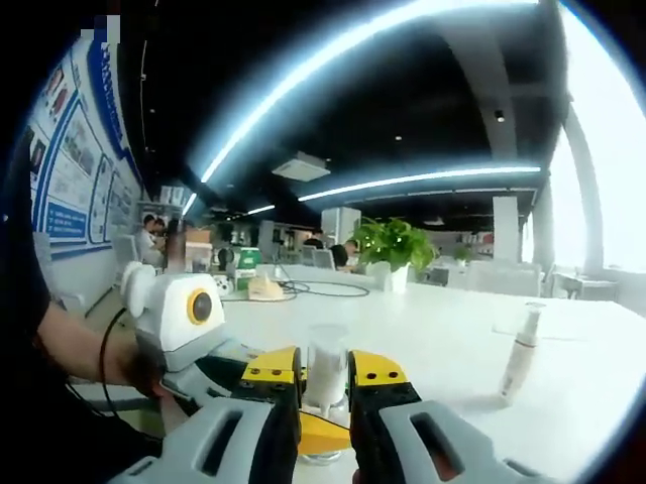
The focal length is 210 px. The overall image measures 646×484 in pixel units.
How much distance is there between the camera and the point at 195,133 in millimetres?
2631

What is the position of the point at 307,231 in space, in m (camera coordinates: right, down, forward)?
(-0.660, -0.469, 5.521)

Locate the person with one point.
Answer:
[25,424]

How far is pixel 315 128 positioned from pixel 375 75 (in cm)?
131.0

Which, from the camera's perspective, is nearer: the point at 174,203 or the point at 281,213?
the point at 174,203

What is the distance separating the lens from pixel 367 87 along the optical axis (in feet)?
6.267

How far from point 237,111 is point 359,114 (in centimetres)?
167.7

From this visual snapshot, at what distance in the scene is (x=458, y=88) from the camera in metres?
1.565

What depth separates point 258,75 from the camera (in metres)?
1.693

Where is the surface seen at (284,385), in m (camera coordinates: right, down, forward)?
(-0.019, 0.052, 0.068)

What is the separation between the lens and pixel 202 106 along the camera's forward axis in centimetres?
205.4

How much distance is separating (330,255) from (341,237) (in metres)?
2.540

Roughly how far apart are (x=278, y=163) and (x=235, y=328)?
402.4 centimetres

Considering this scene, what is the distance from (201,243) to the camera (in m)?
0.883

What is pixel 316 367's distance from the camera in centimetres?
10.5

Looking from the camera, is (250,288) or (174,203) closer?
(250,288)

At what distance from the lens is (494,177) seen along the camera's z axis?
3.270 meters

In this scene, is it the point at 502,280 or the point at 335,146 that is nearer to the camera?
the point at 502,280
